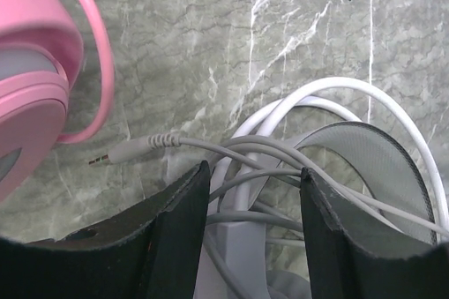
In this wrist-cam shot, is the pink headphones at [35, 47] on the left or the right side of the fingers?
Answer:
left
